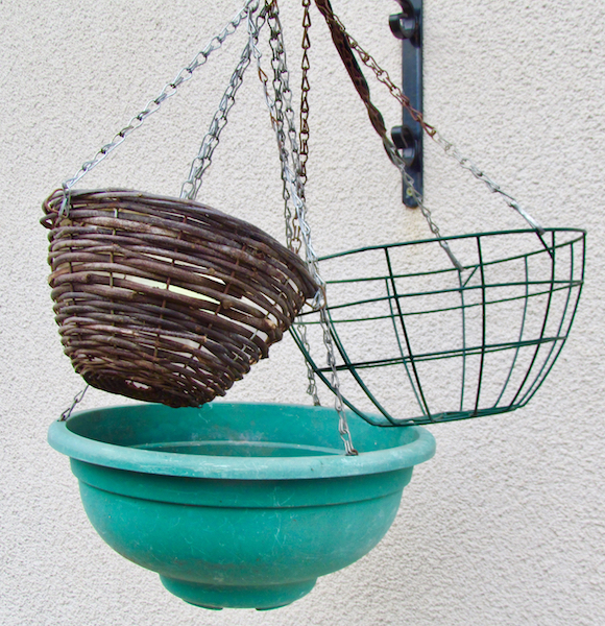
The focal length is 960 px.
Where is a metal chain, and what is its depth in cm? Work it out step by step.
Pixel: (431, 133)
Opposite edges: (327, 18), (539, 233)
Apparent size = √((539 − 327)² + (233 − 18)²) = 302 px
True size ≈ 30.3 cm
Distance from the camera = focal length × true size ÷ apparent size = 960 × 30.3 ÷ 302 = 96.3 cm
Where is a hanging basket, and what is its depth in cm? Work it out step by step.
Pixel: (237, 494)
Opposite edges: (80, 484), (396, 503)
Apparent size = √((396 − 80)² + (503 − 484)²) = 317 px
True size ≈ 26.2 cm
Distance from the camera = focal length × true size ÷ apparent size = 960 × 26.2 ÷ 317 = 79.3 cm
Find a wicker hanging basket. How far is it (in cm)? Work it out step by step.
Pixel: (167, 292)
Opposite edges: (48, 259), (288, 326)
Apparent size = √((288 − 48)² + (326 − 259)²) = 249 px
True size ≈ 20.2 cm
Distance from the camera = focal length × true size ÷ apparent size = 960 × 20.2 ÷ 249 = 77.9 cm
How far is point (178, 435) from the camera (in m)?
1.015
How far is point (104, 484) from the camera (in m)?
0.802
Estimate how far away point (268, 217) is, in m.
1.326
